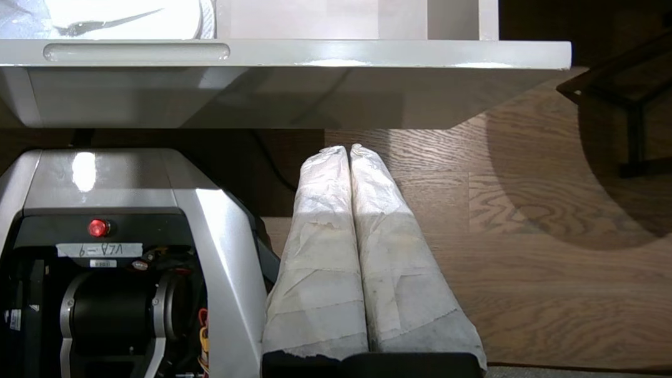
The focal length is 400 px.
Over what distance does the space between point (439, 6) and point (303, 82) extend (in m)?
0.21

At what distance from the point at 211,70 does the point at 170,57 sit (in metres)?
0.03

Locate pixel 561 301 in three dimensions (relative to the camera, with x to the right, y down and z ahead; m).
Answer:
(0.461, 0.230, 0.853)

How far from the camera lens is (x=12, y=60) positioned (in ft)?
0.81

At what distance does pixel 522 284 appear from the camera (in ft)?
2.78

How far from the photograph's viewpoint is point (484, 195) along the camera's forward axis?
2.791 feet

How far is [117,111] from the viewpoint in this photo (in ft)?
1.24

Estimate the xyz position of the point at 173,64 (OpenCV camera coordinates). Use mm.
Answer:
(-105, -80, 251)

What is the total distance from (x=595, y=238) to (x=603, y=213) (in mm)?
55

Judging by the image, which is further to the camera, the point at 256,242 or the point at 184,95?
the point at 256,242

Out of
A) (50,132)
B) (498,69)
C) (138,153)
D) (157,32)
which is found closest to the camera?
(498,69)

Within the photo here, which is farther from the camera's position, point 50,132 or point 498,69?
point 50,132

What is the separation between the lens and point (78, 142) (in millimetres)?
812

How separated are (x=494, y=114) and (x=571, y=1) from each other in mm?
293

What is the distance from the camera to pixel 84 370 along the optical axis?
0.60 meters

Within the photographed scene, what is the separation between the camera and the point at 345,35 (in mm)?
456

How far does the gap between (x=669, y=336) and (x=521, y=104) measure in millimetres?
565

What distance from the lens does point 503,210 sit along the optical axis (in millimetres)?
851

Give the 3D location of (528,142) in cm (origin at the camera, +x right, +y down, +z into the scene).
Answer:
(39.8, -9.8, 85.9)

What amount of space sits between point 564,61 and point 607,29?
78.6 centimetres

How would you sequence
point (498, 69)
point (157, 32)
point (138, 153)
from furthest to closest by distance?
point (138, 153), point (157, 32), point (498, 69)

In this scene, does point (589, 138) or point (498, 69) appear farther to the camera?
point (589, 138)

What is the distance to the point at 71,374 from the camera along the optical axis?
0.59 meters
